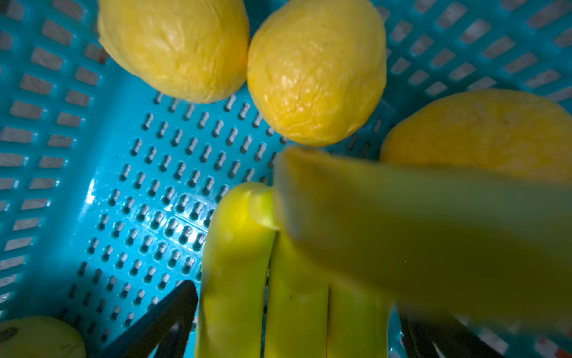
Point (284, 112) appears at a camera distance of 7.4 centimeters.
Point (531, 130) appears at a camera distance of 6.2 centimeters.
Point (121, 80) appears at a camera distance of 10.5 centimeters.
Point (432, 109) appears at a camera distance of 8.0 centimeters.
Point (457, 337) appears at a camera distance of 6.4 centimeters.
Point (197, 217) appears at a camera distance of 11.9 centimeters.
